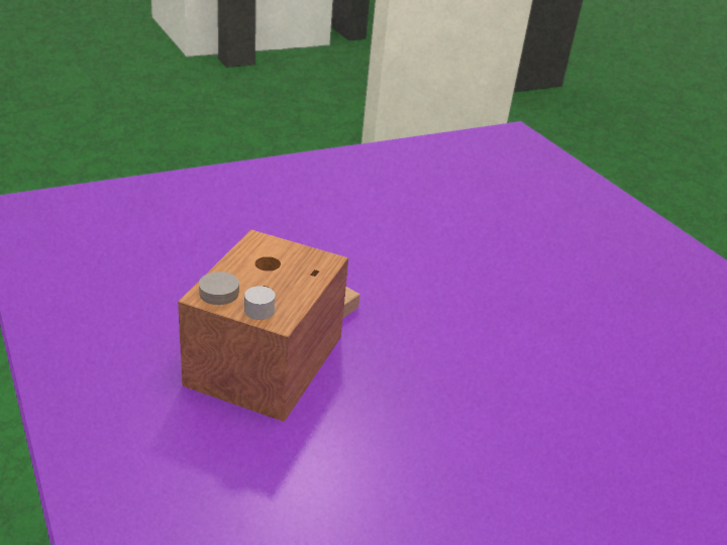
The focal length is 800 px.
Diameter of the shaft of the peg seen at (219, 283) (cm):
2.5 centimeters
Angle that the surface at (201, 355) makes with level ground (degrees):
90°
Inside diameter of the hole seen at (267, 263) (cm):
1.7 centimeters
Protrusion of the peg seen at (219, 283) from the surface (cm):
0.8 centimeters
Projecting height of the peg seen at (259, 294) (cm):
1.2 centimeters
